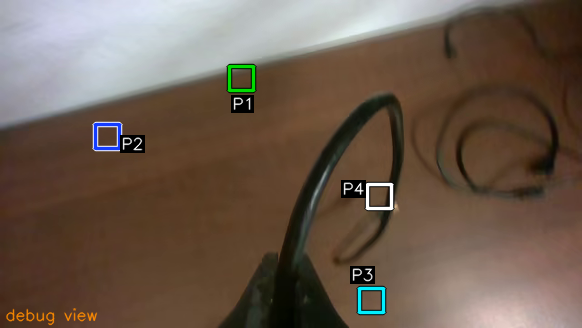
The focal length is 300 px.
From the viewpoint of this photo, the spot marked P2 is 485 millimeters away.
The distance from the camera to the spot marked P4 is 479 millimeters.
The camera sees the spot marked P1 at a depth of 526 millimeters.
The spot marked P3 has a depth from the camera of 433 millimeters.
